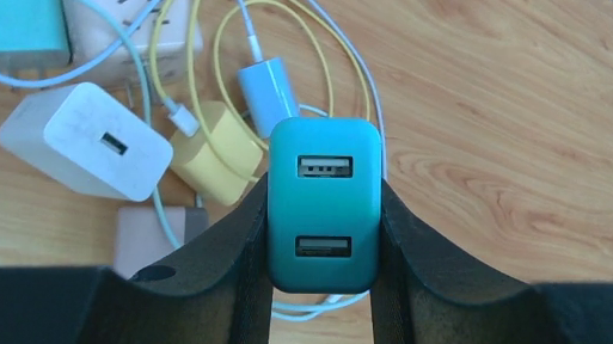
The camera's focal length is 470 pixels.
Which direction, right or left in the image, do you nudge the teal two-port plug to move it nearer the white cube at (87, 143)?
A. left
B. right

A

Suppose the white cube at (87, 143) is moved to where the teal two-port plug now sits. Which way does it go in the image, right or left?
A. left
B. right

B

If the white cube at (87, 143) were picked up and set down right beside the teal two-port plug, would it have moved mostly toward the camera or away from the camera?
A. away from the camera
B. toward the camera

B

